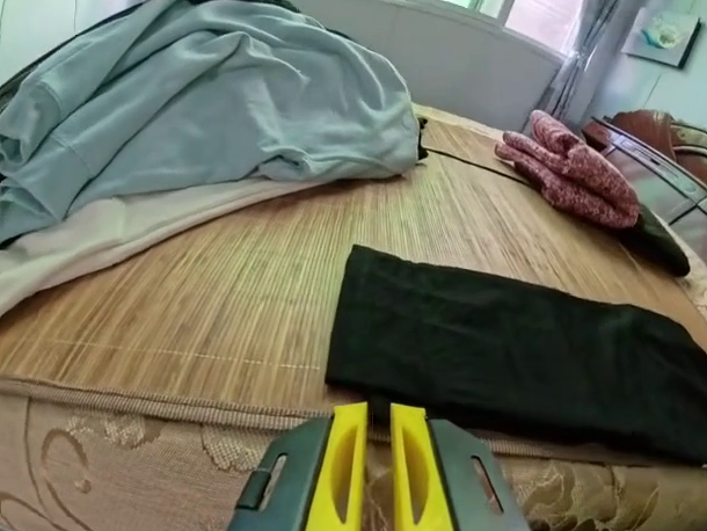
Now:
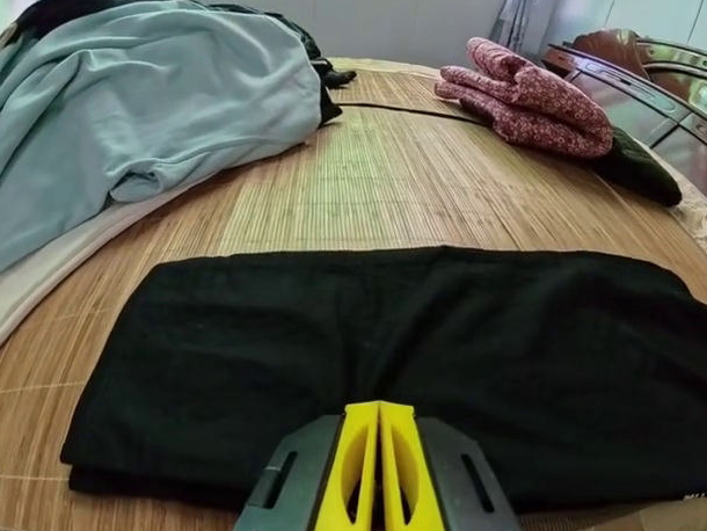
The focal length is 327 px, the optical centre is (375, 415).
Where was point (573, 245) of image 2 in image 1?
[601, 293]
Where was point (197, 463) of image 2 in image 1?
[383, 365]
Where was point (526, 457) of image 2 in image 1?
[582, 408]
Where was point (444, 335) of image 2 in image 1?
[528, 330]
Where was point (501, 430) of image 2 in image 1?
[566, 390]
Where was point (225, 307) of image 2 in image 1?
[385, 276]
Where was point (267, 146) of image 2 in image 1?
[380, 170]
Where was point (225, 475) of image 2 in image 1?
[406, 376]
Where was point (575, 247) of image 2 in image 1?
[602, 295]
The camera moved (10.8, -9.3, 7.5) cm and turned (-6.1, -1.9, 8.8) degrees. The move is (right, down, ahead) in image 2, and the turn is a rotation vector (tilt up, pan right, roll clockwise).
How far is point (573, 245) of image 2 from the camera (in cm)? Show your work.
In image 1: (601, 293)
Lens distortion: too large to triangulate
Estimated depth ≈ 35.1 cm
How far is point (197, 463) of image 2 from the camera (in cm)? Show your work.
In image 1: (383, 365)
Lens distortion: too large to triangulate
Estimated depth ≈ 16.9 cm
